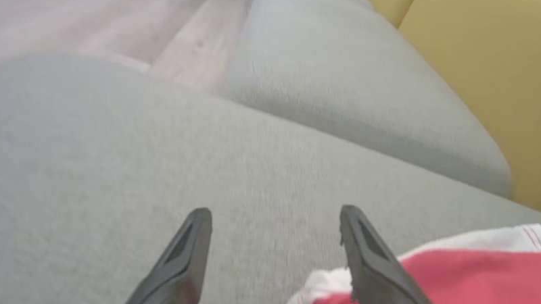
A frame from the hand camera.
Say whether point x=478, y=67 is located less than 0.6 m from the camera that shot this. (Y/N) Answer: N
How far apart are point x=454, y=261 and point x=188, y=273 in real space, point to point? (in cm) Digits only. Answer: 21.8
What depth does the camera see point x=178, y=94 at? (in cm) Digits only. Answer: 33.8
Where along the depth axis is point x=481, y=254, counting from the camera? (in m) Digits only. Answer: 0.230
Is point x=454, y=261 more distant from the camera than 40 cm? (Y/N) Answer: N
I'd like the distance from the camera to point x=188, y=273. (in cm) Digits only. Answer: 7.6
